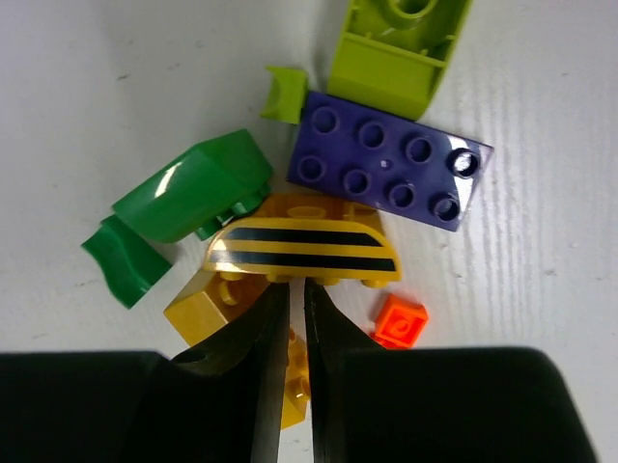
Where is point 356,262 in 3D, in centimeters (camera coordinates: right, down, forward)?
(1.4, 0.9, 11.8)

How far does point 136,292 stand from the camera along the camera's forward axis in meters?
0.148

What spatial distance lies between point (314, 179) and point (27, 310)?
150mm

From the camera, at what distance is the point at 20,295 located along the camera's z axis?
172 mm

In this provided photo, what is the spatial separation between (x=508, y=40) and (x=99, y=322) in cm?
19.7

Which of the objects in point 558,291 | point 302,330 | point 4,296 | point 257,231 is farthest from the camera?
point 4,296

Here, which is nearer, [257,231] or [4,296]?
[257,231]

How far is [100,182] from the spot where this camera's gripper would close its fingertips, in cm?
8.7

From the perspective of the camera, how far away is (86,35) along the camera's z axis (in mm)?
131

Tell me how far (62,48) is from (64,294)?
0.336 ft

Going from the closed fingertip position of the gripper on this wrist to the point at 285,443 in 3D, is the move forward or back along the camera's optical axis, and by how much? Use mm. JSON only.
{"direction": "forward", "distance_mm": 37}

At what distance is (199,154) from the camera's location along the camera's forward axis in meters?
0.096

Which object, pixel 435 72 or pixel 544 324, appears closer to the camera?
pixel 435 72

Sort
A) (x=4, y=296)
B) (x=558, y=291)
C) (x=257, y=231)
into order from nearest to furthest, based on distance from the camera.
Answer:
(x=257, y=231) → (x=558, y=291) → (x=4, y=296)

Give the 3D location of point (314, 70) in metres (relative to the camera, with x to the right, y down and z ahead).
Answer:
(0.001, -0.055, 0.129)

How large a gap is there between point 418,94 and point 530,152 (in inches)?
2.00

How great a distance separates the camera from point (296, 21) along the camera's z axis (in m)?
0.124

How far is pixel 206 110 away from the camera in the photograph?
0.448 feet

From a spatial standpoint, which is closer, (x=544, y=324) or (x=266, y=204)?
(x=266, y=204)

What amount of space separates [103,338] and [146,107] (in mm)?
108

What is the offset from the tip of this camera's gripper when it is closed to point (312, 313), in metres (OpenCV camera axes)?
(0.006, 0.002, -0.046)

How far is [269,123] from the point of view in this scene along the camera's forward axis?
136 mm

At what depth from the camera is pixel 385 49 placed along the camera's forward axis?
104 mm

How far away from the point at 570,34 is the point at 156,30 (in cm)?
13.4

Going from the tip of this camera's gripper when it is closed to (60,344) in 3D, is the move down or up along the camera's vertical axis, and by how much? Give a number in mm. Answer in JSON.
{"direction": "down", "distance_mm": 34}

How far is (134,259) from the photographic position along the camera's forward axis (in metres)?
0.147

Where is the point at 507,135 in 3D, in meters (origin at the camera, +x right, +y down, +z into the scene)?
(0.068, -0.034, 0.130)
